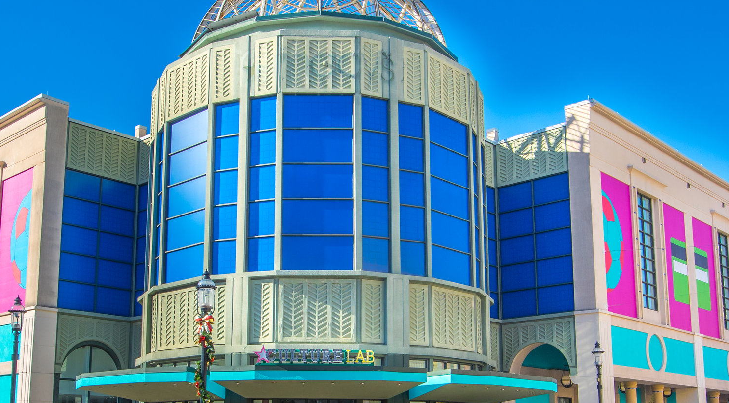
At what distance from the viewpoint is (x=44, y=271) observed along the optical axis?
108 ft

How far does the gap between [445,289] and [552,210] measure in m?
12.1

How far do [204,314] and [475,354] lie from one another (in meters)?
12.4

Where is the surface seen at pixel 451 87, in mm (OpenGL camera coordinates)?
(2969, 3924, -30495)

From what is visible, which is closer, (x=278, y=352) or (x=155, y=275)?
(x=278, y=352)

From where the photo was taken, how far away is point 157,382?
24137mm

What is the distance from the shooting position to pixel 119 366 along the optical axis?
35006 millimetres

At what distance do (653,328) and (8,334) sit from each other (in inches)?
1086

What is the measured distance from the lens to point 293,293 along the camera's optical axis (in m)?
26.2

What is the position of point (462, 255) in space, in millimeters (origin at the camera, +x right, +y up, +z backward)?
(3247, -1824, -29363)

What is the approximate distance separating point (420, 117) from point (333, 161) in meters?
3.59

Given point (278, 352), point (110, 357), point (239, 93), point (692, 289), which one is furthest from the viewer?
point (692, 289)

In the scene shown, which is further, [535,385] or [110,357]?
[110,357]

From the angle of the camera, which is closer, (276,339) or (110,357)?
(276,339)

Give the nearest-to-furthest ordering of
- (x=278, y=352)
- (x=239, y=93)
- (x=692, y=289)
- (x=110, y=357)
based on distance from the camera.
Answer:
1. (x=278, y=352)
2. (x=239, y=93)
3. (x=110, y=357)
4. (x=692, y=289)

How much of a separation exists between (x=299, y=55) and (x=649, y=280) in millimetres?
21153

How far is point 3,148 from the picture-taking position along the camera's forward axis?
3650cm

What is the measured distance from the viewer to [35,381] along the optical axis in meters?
31.8

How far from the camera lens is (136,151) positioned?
37.4 m

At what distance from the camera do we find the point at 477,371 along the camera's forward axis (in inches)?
1005

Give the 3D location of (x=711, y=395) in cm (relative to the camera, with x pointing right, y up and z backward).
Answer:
(1780, -1000, -4547)

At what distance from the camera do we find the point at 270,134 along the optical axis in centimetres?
2787

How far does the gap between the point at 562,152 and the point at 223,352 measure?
63.1 ft
